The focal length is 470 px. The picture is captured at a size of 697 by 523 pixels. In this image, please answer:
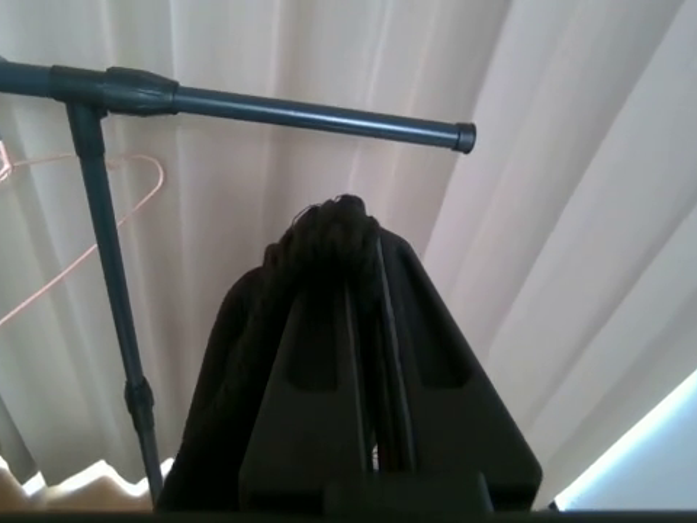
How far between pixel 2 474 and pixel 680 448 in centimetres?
165.8

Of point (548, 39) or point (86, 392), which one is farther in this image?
point (86, 392)

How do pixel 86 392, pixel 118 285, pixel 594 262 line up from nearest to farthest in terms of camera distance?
pixel 118 285, pixel 594 262, pixel 86 392

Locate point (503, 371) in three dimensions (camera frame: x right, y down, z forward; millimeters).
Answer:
(323, 229, 1004)

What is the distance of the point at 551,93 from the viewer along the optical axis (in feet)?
1.994

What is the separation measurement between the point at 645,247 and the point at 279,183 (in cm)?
59.4

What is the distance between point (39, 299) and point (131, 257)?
222 mm

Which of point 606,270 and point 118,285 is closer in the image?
point 118,285

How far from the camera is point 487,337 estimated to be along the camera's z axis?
93.0 centimetres

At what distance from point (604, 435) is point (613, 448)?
0.075m

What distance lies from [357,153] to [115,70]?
15.08 inches

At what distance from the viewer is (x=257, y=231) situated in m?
0.760

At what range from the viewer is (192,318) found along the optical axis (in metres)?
0.842

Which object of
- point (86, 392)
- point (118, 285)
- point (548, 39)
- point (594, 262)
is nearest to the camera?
point (118, 285)

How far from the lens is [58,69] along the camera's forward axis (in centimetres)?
32.5

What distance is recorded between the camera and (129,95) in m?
0.326

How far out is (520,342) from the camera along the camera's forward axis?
943 mm

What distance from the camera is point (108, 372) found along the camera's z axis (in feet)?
3.123

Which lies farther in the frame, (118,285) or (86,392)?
(86,392)

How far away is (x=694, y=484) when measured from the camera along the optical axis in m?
0.972

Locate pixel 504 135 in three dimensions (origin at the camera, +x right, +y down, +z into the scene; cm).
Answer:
(21.0, -17.0, 64.7)

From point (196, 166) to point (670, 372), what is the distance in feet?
3.279

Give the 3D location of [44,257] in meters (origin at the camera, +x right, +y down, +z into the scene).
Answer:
(-0.509, -0.006, 0.760)
